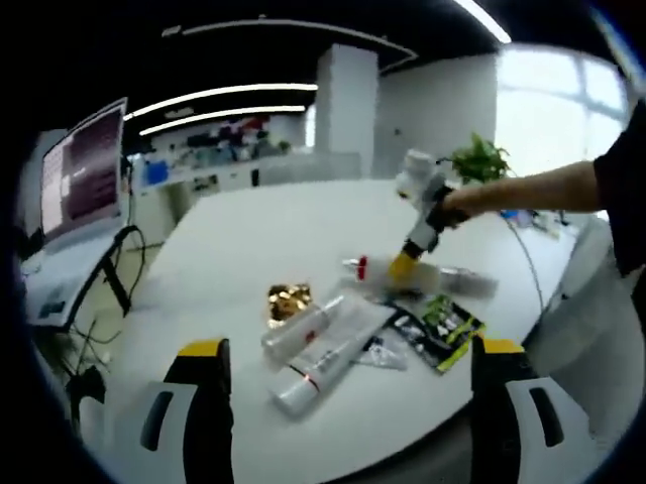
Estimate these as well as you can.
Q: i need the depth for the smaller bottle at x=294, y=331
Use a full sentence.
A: The distance from the camera to the smaller bottle at x=294, y=331 is 22 cm.
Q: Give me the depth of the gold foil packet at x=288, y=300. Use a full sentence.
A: The camera's distance to the gold foil packet at x=288, y=300 comes out to 28 cm.
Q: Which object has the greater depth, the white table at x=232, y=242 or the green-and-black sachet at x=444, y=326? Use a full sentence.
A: Of the two, the white table at x=232, y=242 and the green-and-black sachet at x=444, y=326, the farther is the white table.
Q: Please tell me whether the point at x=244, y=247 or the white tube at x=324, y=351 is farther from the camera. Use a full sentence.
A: Looking at the point at x=244, y=247 and the white tube at x=324, y=351, the one further back is the point at x=244, y=247.
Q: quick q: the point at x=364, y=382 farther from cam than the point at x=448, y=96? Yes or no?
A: No.
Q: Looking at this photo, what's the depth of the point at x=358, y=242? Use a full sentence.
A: Judging by eye, the point at x=358, y=242 is 49 cm from the camera.
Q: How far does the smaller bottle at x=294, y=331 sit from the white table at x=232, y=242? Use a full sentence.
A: Taking depth into account, the white table at x=232, y=242 and the smaller bottle at x=294, y=331 are 33 cm apart.
